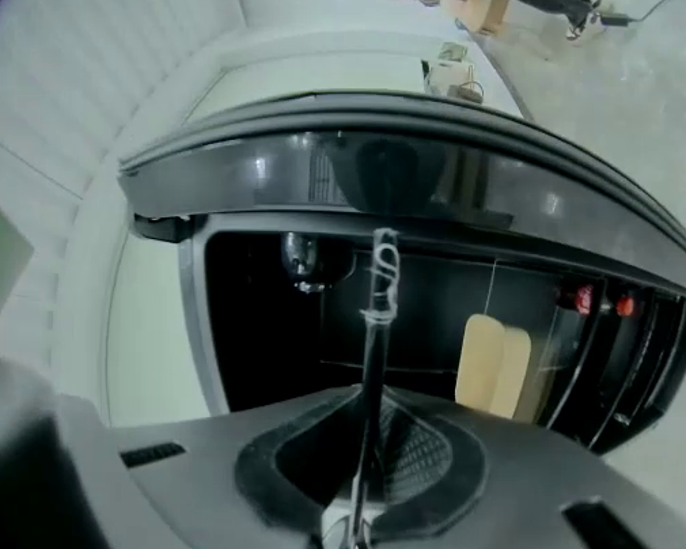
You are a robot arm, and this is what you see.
In this image, the depth of point 197,269 is roughly 16.8 cm.
Between point 440,373 and point 461,386, the lens is nearest to point 461,386.
The range from the camera to the shelf at pixel 440,306 is 45.0 cm.
Point 486,349 has a depth from the camera of 26.1 cm.
The distance from the camera to point 205,366 is 18.8 cm.
